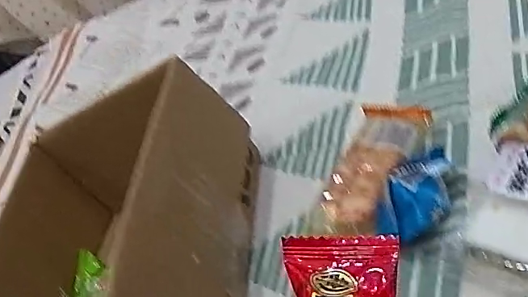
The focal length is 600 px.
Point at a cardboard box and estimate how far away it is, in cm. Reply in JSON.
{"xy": [146, 178], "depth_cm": 28.8}
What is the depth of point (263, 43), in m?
0.515
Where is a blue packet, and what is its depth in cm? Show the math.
Location: (415, 204)
Edge pixels: (387, 183), (449, 206)
Size in the image = sqrt((449 - 387)^2 + (206 - 183)^2) = 66 px
Real size: about 3.4 cm
Distance = focal length * real size / size in the image = 600 * 3.4 / 66 = 30.9 cm
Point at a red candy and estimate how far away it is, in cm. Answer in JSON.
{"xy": [344, 277], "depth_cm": 14.9}
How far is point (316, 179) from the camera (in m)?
0.378
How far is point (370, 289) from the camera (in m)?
0.146
